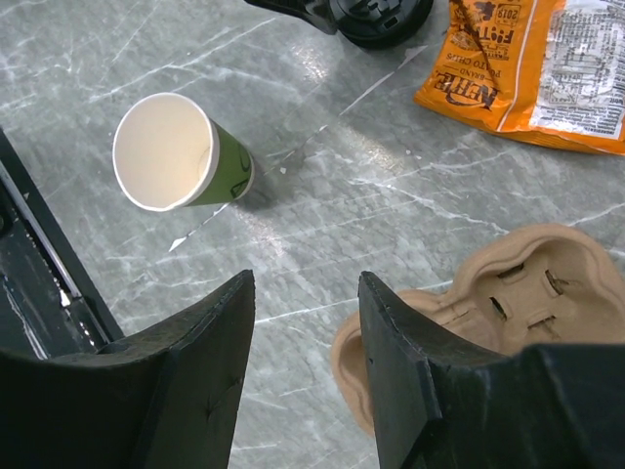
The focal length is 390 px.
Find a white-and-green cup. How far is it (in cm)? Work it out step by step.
Pixel: (177, 160)
Edge pixels: (114, 159), (236, 141)
Span in pixels = √((236 − 114)² + (159 − 141)²) = 123 px
Physical span ≈ 9.8 cm
Distance = focal length × physical span ÷ span in pixels = 390 × 9.8 ÷ 123 = 31.1 cm
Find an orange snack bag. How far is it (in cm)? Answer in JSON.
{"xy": [528, 70], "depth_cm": 30.7}
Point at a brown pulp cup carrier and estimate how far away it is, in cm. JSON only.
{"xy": [545, 283], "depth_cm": 30.1}
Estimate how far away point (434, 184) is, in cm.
35.0
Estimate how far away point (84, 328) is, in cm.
43.8
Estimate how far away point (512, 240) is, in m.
0.281
